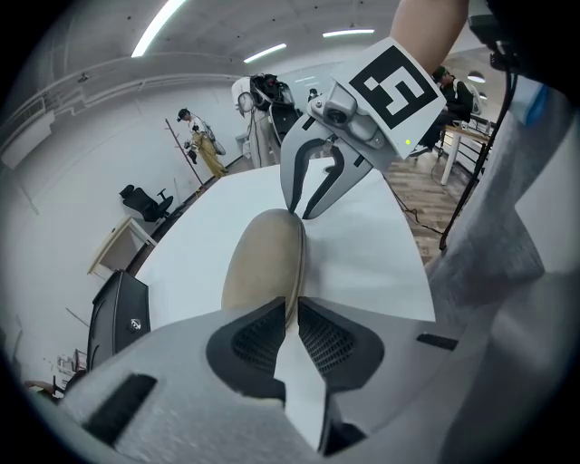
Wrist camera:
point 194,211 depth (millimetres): 411
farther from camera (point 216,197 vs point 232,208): point 216,197
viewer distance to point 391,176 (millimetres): 1528
